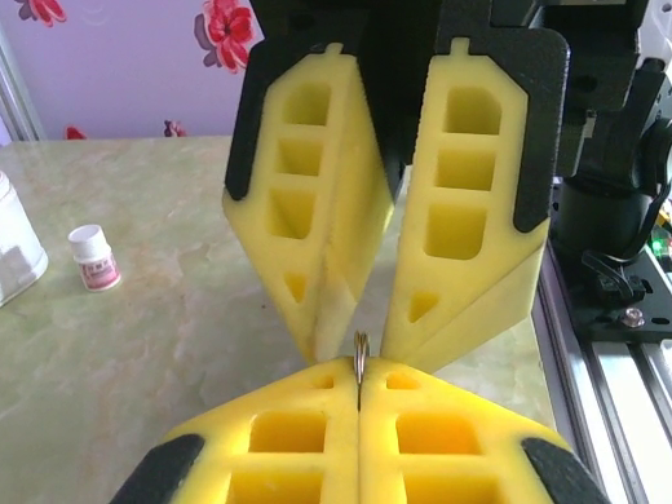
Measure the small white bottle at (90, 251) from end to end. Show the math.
Physical size ≈ 5.6 cm
Endpoints: (82, 227), (105, 289)
Size in pixels = √((105 - 82)² + (289 - 227)²) = 66 px
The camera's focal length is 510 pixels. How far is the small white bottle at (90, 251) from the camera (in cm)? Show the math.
Depth = focal length · physical size / size in pixels = 510 · 5.6 / 66 = 43.3 cm
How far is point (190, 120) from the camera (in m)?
0.766
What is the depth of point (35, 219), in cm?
54.2
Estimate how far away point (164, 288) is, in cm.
41.8
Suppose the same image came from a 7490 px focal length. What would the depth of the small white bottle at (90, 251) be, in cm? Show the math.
Depth = focal length · physical size / size in pixels = 7490 · 5.6 / 66 = 635.5 cm
